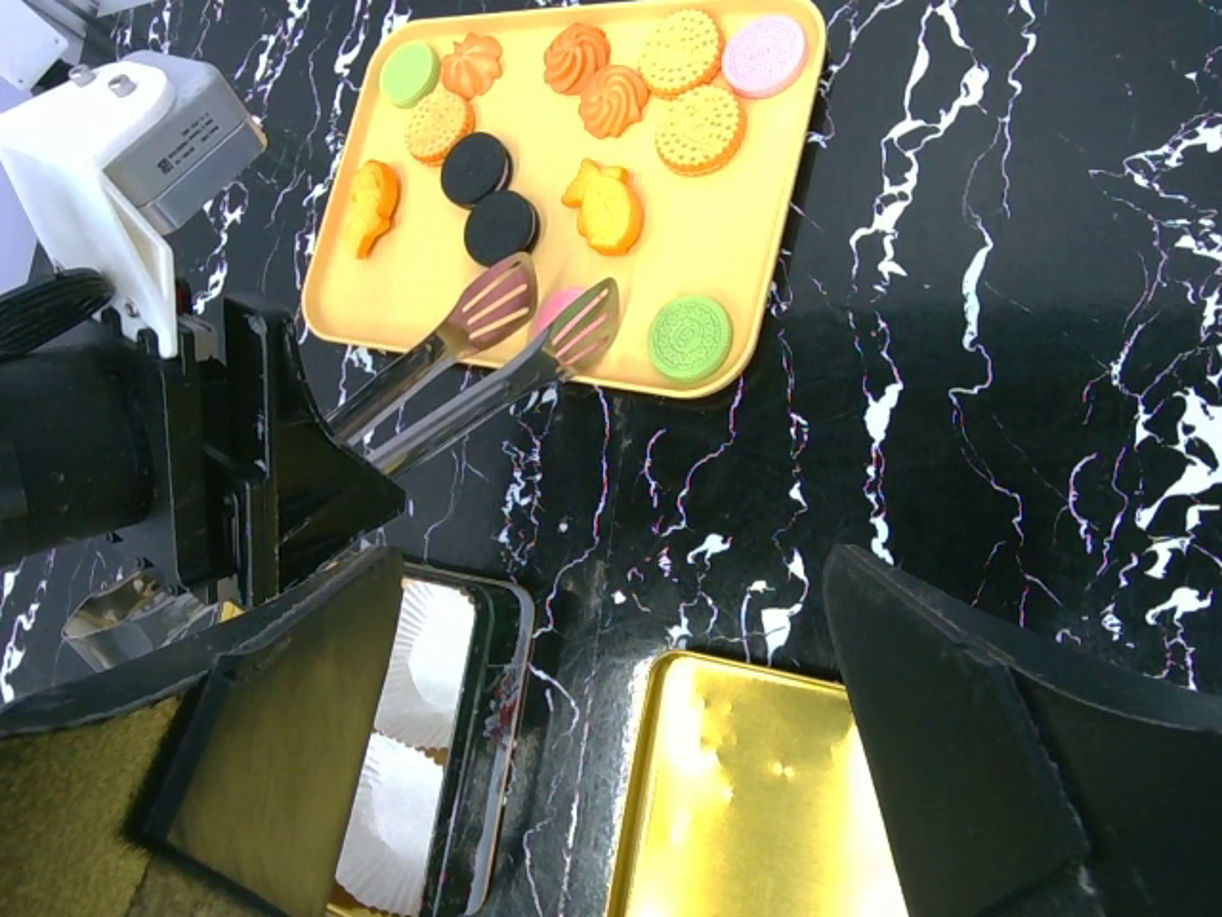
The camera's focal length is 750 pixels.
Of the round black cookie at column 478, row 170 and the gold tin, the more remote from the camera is the round black cookie.
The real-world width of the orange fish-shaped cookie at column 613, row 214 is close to 0.033 meters.
